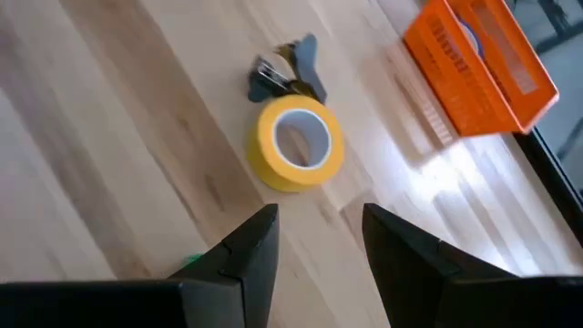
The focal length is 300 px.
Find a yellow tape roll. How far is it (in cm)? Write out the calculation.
Location: (294, 110)
Endpoints: (249, 161), (338, 125)
Size in pixels = sqrt((338 - 249)^2 + (161 - 125)^2) = 96 px
Actual size: about 6.5 cm
Depth = focal length * actual size / size in pixels = 300 * 6.5 / 96 = 20.3 cm
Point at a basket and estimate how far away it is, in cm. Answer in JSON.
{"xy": [488, 78], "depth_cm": 25.7}
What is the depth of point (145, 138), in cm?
16.9
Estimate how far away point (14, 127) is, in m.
0.14
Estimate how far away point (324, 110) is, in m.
0.20
